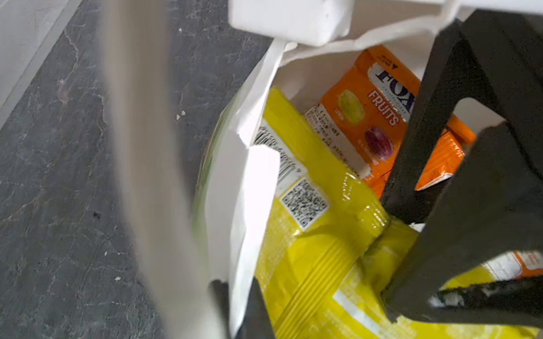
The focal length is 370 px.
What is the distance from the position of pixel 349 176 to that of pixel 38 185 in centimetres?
37.9

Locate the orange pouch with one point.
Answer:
[362,108]

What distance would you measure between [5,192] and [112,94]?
0.156m

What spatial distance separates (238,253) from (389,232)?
3.24 inches

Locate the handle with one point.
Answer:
(141, 69)

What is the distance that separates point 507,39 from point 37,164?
17.79 inches

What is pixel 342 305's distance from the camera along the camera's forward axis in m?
0.143

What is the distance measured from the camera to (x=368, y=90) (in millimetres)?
198

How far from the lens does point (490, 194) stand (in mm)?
87

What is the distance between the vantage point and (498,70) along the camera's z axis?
0.095 metres

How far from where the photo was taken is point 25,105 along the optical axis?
422 millimetres

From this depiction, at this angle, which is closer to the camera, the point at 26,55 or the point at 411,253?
the point at 411,253

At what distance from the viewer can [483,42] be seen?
0.104 m

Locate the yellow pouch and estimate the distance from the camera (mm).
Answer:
[322,272], 145 mm

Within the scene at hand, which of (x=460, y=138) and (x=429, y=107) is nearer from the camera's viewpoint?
(x=429, y=107)

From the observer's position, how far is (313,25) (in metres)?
0.079

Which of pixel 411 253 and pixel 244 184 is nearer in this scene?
pixel 244 184

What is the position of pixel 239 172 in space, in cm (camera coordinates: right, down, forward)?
(-0.9, 0.0, 9.8)

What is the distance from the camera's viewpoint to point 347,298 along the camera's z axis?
14.3cm

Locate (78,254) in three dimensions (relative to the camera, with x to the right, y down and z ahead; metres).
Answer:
(-0.199, 0.079, 0.379)
